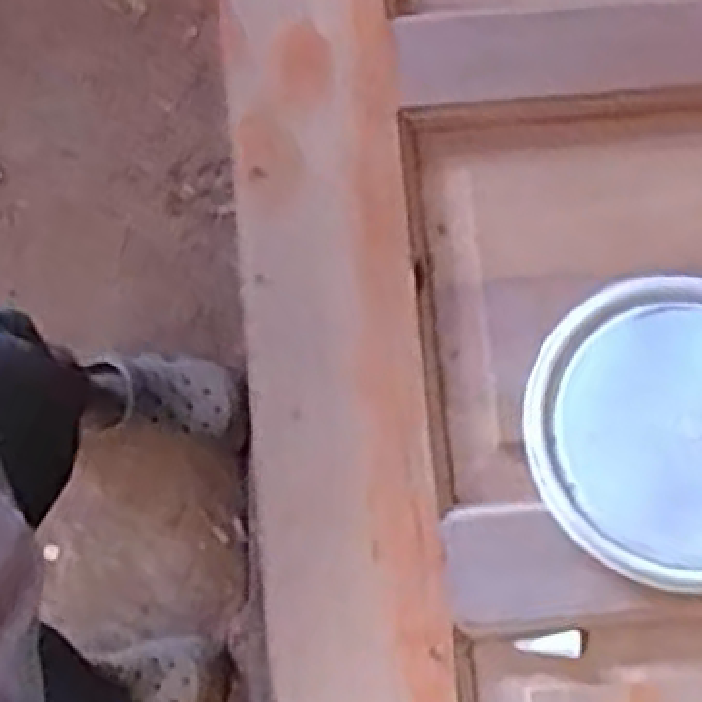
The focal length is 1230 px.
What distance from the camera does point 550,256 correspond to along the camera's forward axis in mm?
732

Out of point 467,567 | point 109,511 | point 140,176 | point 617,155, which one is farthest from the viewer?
point 140,176

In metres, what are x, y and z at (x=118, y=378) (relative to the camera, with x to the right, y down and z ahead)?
(-0.281, 0.033, 1.474)

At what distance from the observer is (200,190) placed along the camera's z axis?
5.339ft

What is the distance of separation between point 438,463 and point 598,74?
265mm

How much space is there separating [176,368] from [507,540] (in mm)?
865

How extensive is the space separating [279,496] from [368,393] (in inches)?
3.06

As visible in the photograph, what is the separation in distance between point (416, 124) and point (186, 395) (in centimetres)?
78.7

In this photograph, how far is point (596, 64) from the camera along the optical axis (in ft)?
2.522

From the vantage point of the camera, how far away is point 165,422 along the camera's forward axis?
1466 mm

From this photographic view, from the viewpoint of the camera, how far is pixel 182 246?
1621 mm

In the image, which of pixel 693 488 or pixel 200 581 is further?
pixel 200 581

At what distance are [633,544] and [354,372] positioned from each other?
181mm

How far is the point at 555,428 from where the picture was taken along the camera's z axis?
0.697 metres

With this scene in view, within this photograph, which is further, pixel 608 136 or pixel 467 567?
pixel 608 136

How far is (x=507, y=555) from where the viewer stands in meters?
0.684

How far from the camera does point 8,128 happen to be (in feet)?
5.437

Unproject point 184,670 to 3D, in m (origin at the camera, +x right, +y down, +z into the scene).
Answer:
(-0.196, 0.376, 1.435)

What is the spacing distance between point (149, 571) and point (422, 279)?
0.896 meters

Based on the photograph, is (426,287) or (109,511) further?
(109,511)

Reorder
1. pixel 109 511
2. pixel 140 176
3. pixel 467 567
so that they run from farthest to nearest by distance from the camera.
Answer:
pixel 140 176
pixel 109 511
pixel 467 567

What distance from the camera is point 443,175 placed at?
748mm

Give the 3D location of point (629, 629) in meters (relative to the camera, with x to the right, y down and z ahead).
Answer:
(0.153, 0.153, 0.679)
